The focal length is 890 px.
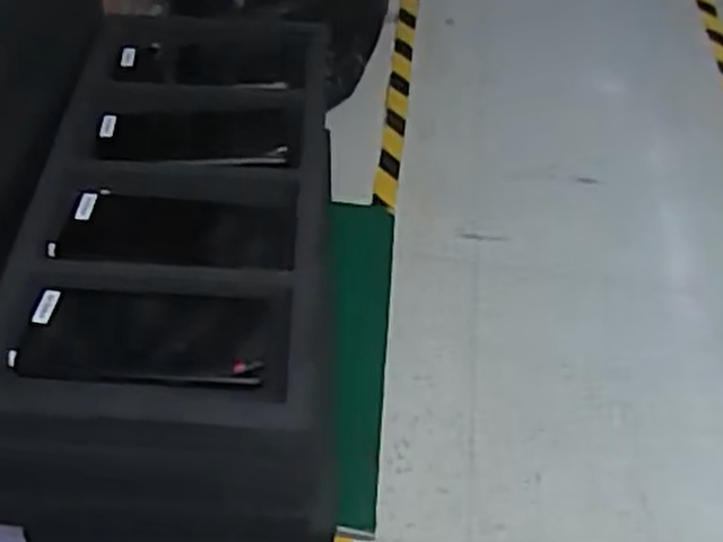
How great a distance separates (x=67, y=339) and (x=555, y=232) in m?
1.281

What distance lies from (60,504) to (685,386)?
1.204 metres

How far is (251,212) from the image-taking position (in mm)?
673

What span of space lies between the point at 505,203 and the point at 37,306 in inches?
49.87

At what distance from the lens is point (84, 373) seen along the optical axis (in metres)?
0.566

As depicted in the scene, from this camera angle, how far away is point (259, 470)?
1.761 feet

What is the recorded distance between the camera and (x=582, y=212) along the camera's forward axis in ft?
5.861

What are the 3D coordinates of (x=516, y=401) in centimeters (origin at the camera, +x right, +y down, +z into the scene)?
(24.3, 20.9, 146.8)

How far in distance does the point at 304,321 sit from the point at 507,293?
41.33 inches

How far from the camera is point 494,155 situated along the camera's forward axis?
1853 mm

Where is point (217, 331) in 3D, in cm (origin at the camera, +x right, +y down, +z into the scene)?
(-9.7, 4.0, 58.6)

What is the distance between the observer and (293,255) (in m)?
0.625

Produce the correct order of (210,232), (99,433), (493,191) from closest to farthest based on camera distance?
(99,433) < (210,232) < (493,191)

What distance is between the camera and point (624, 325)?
63.20 inches

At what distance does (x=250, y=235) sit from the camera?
64.5 centimetres

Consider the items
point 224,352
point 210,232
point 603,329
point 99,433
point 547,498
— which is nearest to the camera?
point 99,433

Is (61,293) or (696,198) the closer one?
(61,293)

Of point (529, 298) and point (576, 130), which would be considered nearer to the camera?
point (529, 298)

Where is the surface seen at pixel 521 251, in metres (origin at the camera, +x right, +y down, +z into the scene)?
(0.286, -0.036, 1.687)

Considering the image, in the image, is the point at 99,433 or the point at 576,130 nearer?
the point at 99,433

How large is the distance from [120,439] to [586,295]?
124.5cm

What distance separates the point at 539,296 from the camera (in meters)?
1.637

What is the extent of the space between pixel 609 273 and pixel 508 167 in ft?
0.963
